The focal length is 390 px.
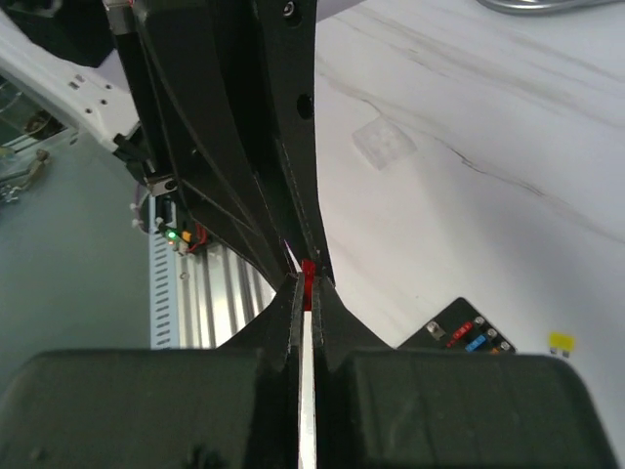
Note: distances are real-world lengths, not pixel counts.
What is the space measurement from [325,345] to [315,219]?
0.279ft

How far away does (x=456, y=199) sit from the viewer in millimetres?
435

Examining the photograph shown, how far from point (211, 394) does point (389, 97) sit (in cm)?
56.0

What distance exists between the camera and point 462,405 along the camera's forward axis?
0.031 m

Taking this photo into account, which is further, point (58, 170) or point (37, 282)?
point (58, 170)

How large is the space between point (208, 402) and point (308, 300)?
0.087 metres

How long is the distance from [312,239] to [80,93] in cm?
37.4

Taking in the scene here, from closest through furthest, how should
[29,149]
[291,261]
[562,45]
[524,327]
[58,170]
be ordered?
1. [291,261]
2. [524,327]
3. [562,45]
4. [58,170]
5. [29,149]

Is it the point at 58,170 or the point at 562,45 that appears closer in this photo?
the point at 562,45

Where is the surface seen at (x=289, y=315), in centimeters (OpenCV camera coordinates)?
(-0.7, 2.0, 9.9)

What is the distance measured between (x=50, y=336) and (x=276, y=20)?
1.934 feet

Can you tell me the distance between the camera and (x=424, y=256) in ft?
1.370

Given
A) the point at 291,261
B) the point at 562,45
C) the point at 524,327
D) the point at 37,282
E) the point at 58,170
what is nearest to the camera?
the point at 291,261

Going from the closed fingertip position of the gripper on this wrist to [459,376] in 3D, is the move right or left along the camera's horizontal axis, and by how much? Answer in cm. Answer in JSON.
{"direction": "right", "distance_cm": 1.8}

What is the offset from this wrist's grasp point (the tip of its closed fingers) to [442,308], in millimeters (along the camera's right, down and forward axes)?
(134, 54, 238)

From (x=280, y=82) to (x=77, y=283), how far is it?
56.7 cm

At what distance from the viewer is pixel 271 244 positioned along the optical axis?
0.154m

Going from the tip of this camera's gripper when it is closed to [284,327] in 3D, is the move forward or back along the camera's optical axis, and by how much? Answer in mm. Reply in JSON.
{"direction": "back", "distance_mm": 58}

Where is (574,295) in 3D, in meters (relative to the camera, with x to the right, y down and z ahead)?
(0.242, 0.055, 0.355)

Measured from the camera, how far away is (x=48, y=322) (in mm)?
553

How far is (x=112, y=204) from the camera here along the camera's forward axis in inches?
24.71

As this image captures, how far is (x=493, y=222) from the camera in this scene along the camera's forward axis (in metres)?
0.410

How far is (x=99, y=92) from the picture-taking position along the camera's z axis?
40.2 cm

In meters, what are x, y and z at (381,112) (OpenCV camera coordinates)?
(0.091, -0.172, 0.529)

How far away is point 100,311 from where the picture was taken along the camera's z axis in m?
0.530

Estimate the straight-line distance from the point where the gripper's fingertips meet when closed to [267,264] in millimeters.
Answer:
22
